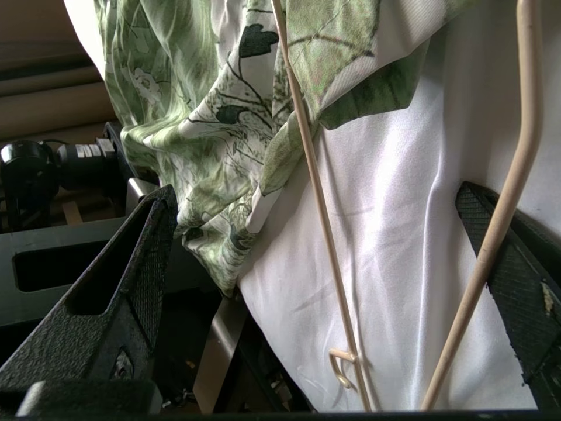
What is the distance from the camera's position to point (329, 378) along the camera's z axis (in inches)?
9.46

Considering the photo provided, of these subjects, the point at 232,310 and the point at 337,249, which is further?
the point at 232,310

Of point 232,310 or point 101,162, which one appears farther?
point 101,162

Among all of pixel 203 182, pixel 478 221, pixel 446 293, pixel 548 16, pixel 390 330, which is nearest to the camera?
pixel 548 16

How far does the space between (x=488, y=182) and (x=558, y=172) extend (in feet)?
0.07

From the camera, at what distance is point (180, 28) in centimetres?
24.9

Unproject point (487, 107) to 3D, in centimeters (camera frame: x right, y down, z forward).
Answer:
(5.4, -2.7, 9.6)

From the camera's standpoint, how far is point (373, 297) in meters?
0.16

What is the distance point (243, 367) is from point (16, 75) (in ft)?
4.65

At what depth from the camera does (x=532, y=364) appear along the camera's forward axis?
0.08 meters

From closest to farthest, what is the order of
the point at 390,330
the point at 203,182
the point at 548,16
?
the point at 548,16 → the point at 390,330 → the point at 203,182

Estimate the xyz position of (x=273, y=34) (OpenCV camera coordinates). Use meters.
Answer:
(-0.003, -0.083, 0.177)

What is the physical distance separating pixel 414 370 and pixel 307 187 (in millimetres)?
97

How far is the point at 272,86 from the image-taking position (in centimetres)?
19.5

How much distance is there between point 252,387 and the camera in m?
0.38

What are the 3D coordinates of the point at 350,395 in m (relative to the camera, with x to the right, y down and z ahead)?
(0.041, 0.109, 0.219)

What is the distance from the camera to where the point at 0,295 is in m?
0.38

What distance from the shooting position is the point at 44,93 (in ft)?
4.43

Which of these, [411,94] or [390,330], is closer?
[411,94]

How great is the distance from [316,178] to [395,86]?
65mm

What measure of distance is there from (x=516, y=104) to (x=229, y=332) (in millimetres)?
386

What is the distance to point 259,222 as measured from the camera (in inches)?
9.25

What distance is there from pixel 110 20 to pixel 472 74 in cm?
42.0
